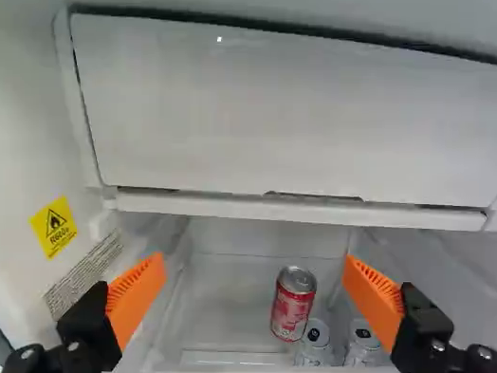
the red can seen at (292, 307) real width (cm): 5.3
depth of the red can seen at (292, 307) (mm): 312
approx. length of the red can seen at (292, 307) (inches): 4.5
